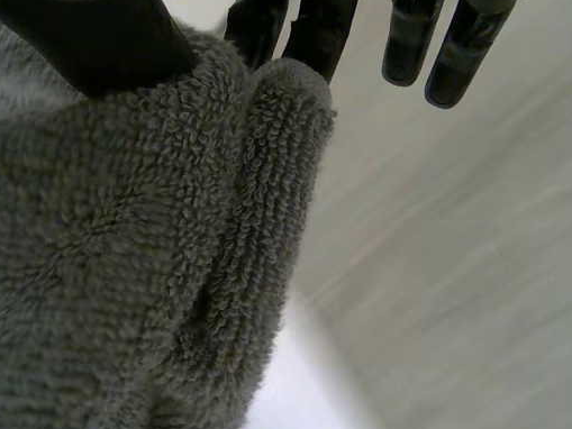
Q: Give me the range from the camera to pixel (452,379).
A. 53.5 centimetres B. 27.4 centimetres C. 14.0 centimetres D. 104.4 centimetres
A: A
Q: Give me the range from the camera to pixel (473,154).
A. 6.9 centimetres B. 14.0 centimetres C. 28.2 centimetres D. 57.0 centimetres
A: D
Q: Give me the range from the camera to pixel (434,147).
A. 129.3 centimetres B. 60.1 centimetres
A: B
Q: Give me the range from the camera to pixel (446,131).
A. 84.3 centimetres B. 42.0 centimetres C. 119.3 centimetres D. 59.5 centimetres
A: D
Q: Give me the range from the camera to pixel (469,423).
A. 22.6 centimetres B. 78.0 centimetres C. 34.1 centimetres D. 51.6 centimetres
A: D
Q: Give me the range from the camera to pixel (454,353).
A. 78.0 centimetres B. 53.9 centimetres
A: B
